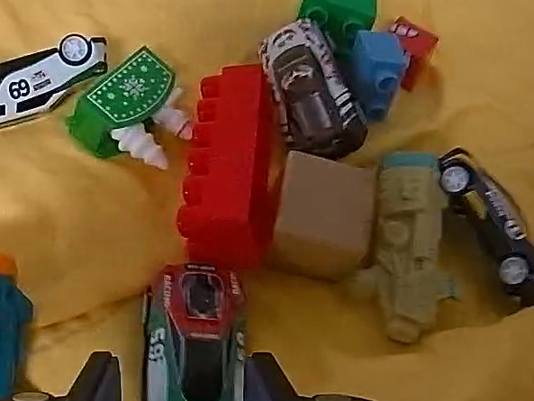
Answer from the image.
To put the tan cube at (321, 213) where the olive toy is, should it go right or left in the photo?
Right.
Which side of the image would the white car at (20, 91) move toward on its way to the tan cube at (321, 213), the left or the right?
Right.
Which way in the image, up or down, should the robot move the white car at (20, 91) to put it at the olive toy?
Down.
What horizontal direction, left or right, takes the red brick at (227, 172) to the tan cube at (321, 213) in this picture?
Right.
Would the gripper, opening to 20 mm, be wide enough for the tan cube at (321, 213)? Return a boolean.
False
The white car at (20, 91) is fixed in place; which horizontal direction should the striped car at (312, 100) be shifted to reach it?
Left.
